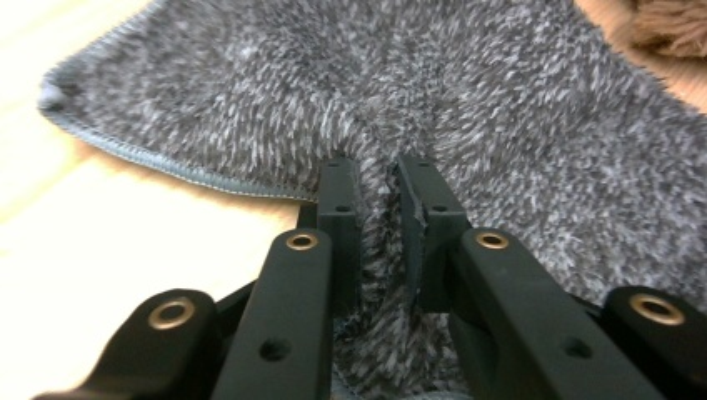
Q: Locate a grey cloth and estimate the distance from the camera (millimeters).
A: (466, 107), 148 millimeters
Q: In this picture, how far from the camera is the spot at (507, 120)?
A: 143 millimeters
